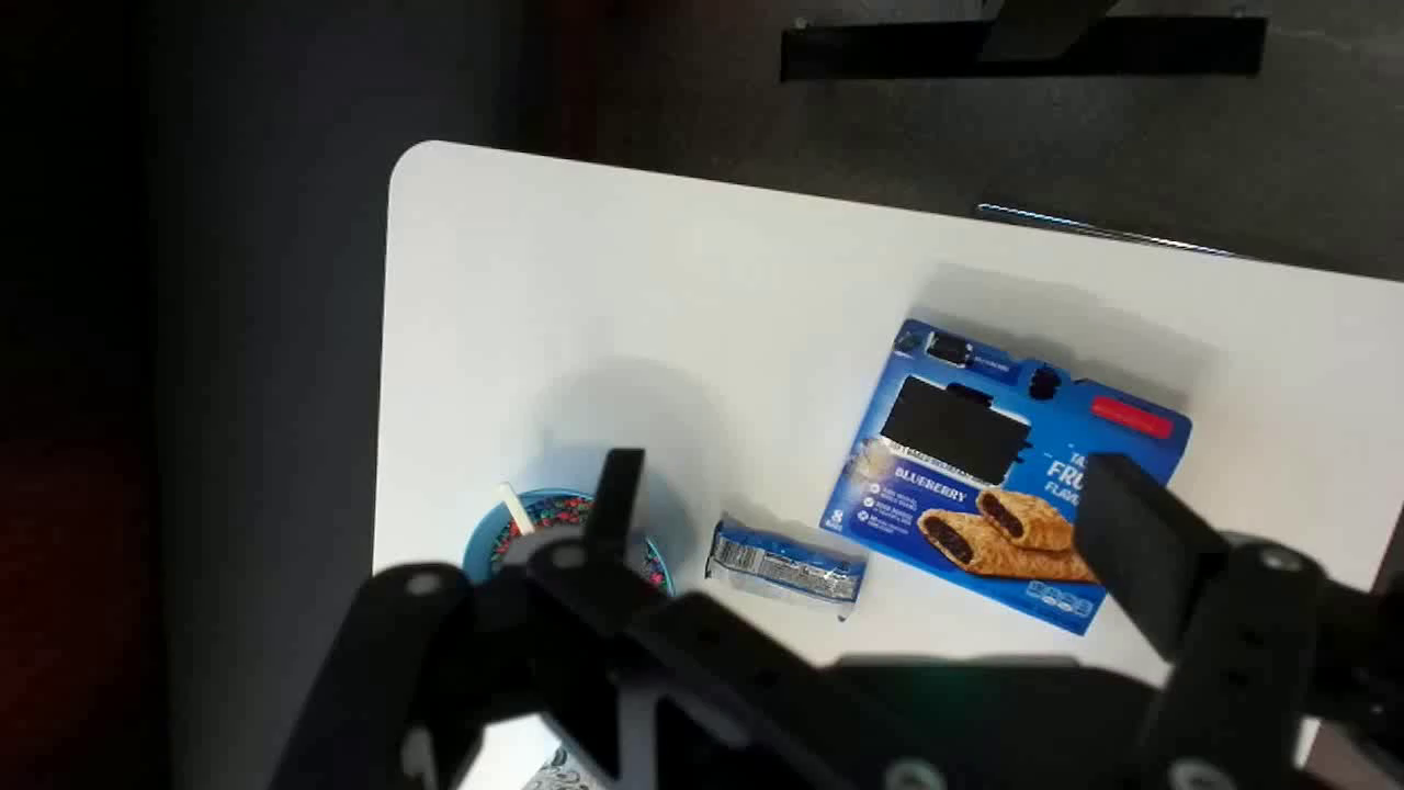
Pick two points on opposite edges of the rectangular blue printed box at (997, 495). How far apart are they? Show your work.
Real span ≈ 16.5 cm
Edges: (961, 585), (1051, 366)
Span in the image = √((1051 - 961)² + (585 - 366)²) = 237 px
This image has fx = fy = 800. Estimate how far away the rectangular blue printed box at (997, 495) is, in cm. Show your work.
Distance = focal length × real span / span in the image = 800 × 16.5 / 237 = 55.7 cm
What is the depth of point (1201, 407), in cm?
54.7
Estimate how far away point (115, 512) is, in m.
1.059
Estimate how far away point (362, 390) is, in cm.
102.3
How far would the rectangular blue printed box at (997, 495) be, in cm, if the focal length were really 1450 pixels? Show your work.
Distance = focal length × real span / span in the image = 1450 × 16.5 / 237 = 100.9 cm
